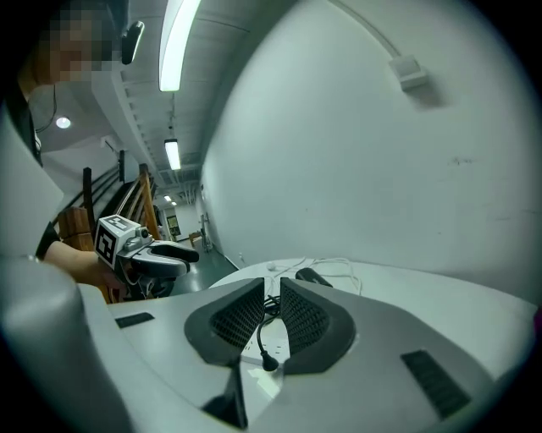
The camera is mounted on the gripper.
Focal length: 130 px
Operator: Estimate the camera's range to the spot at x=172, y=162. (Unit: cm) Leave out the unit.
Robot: 197.0
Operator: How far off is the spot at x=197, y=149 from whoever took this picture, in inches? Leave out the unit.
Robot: 92.7
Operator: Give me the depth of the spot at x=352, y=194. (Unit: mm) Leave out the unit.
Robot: 404
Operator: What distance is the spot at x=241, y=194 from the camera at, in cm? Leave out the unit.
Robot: 116.2
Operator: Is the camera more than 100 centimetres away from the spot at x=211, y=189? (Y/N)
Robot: Y
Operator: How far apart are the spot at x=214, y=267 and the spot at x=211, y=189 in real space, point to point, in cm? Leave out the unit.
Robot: 163.6
